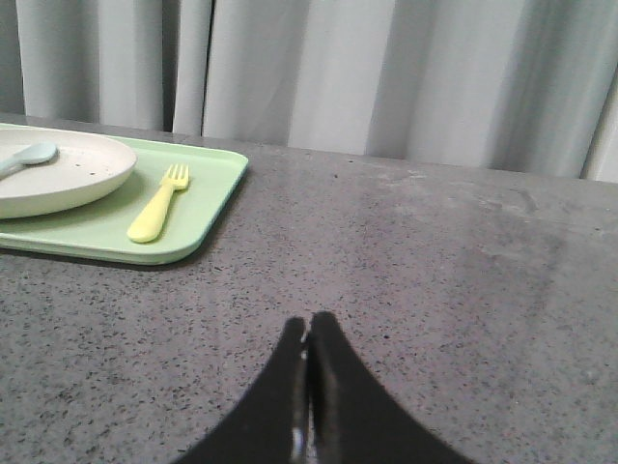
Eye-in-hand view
Q1. am i right that the spot at (279, 145) is further from camera than the spot at (450, 258)
Answer yes or no.
A1. Yes

Q2. How far does the camera sit from the spot at (120, 123) in cm? Reply in plain English.
A2. About 67.5 cm from the camera.

Q3. camera to the spot at (510, 181) distance pls
(Unit: cm) Reply in plain English.
A3. The depth is 61.2 cm.

Q4. Give me the range from the camera to the spot at (288, 194). (Unit: cm) Reply in plain English.
A4. 47.9 cm.

Q5. Give me the direct distance from the spot at (279, 145) to the spot at (450, 258). (Unit: cm) Reply in plain English.
A5. Roughly 35.8 cm.

Q6. what is distance of the spot at (568, 313) to the camera
(Unit: cm) Reply in plain English.
A6. 32.2 cm or so.

Q7. Estimate how far from the lens the spot at (366, 293) is. (Unit: cm) Reply in plain English.
A7. Roughly 31.9 cm.

